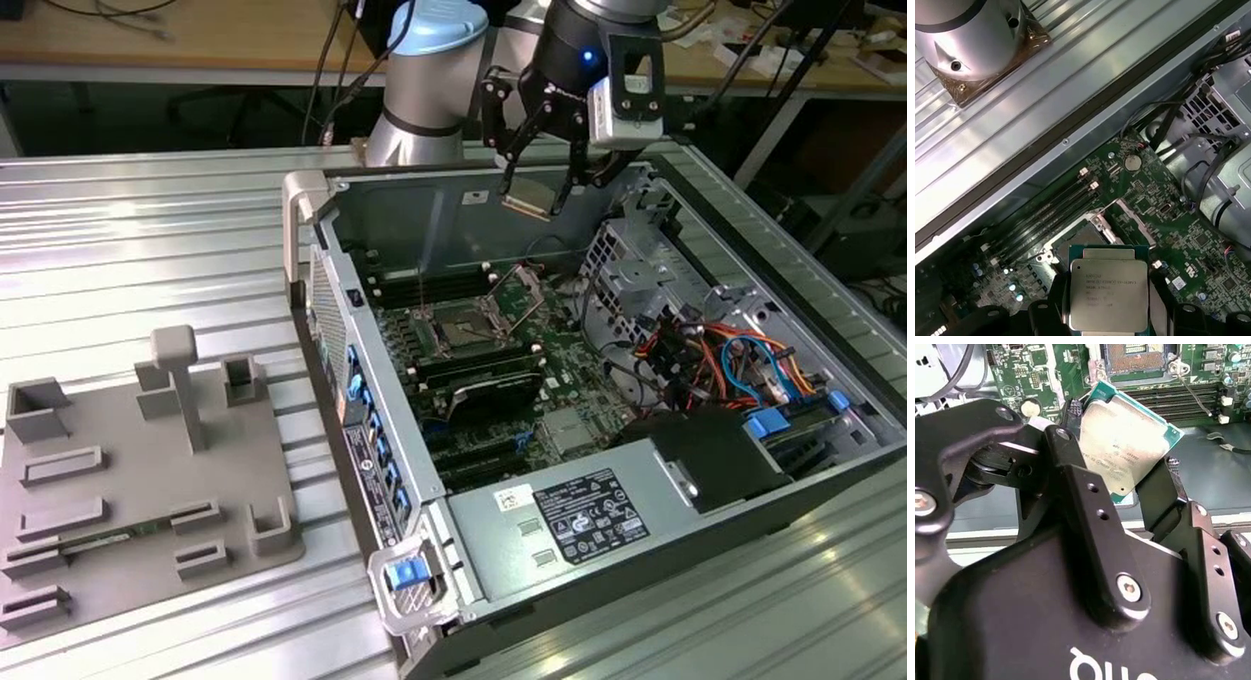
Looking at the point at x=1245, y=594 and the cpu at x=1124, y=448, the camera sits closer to the point at x=1245, y=594.
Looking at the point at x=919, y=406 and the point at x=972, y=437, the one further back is the point at x=919, y=406.
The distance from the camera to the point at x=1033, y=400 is 318 millimeters.
